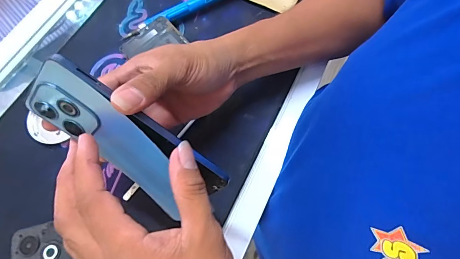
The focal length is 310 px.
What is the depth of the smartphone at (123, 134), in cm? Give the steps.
Edges: (42, 64), (213, 193)
Real size parallel to the image plane ≈ 17.1 cm
Size in pixels = √((213 − 42)² + (193 − 64)²) = 214 px
Depth = focal length × real size ÷ size in pixels = 310 × 17.1 ÷ 214 = 24.8 cm
